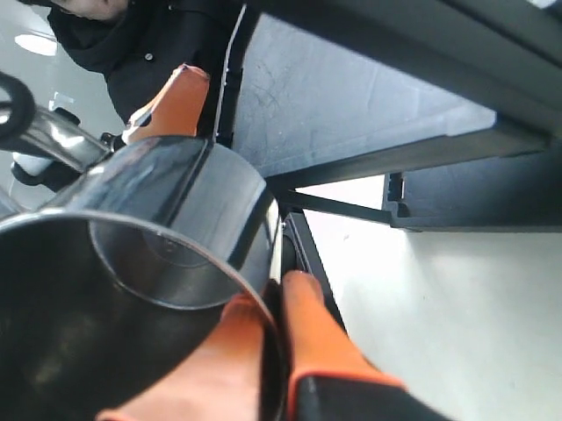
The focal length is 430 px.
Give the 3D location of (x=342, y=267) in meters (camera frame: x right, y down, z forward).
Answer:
(0.065, 0.079, 0.455)

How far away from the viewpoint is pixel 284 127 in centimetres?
22.8

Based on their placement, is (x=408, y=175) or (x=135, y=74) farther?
(x=135, y=74)

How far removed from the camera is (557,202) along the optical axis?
256mm

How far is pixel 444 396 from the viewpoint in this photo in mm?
315

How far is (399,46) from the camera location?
79 mm

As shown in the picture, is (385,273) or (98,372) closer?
(98,372)

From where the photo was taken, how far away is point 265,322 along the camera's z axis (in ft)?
0.299

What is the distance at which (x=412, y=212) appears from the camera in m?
0.359

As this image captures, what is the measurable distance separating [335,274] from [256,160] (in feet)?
0.809

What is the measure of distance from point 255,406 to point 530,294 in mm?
266

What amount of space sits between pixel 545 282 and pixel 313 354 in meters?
0.245

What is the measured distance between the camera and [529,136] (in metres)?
0.108

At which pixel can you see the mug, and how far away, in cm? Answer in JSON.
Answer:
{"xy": [132, 263], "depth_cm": 15.9}

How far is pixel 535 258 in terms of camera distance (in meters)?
0.274

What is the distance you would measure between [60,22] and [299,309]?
1.038 m

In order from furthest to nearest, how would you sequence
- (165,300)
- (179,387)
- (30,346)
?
(165,300) > (30,346) > (179,387)

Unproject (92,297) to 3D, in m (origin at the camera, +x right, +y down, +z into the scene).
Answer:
(-0.064, 0.036, 0.148)
